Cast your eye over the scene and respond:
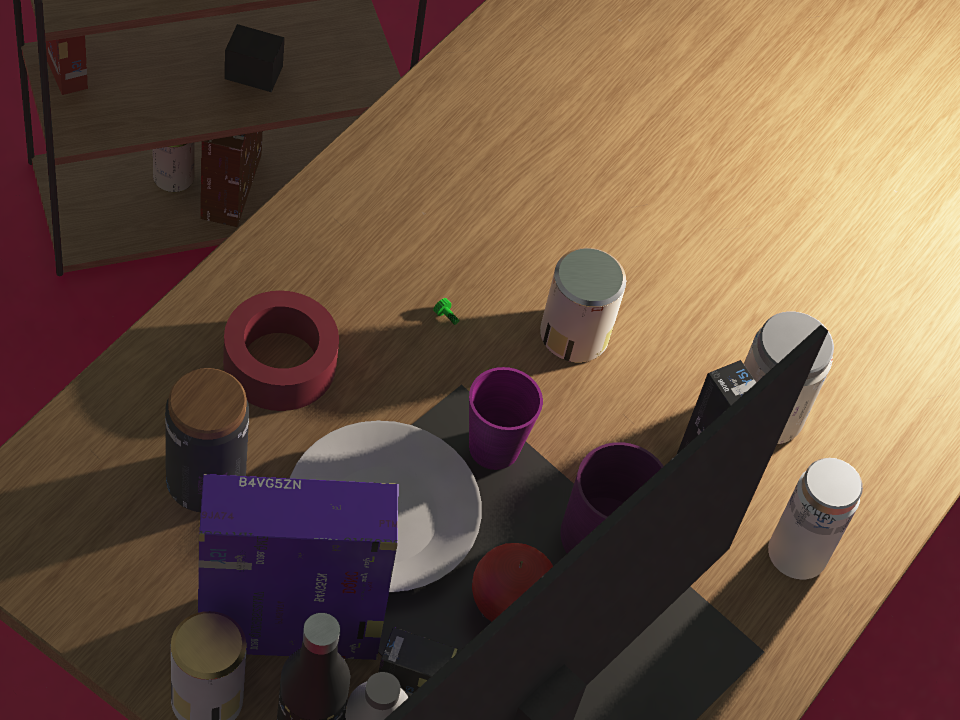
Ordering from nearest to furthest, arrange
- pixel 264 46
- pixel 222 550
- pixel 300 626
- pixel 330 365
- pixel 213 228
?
pixel 222 550 < pixel 300 626 < pixel 330 365 < pixel 264 46 < pixel 213 228

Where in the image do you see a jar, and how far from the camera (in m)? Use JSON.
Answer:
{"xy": [815, 518], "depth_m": 1.984}

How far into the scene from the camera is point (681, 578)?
184.1 cm

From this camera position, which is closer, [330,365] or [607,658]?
[607,658]

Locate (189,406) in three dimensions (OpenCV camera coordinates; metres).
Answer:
(-0.269, 0.043, 1.935)

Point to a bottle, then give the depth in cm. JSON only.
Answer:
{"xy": [315, 675], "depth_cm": 177.3}

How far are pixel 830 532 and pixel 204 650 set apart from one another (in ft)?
1.990

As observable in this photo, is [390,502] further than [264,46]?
No

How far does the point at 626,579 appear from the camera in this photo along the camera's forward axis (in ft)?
5.467

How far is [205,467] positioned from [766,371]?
560 millimetres

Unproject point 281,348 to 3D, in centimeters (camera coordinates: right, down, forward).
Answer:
(-20.5, -1.2, 216.4)

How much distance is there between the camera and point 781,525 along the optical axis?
2046 millimetres

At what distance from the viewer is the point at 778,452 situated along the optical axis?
85.27 inches

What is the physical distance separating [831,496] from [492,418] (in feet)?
1.180

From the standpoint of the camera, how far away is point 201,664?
5.986ft

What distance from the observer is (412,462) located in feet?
6.873

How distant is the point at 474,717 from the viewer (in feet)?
5.166

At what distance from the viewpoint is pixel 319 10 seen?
10.710 ft

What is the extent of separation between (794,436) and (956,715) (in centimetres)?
103.6
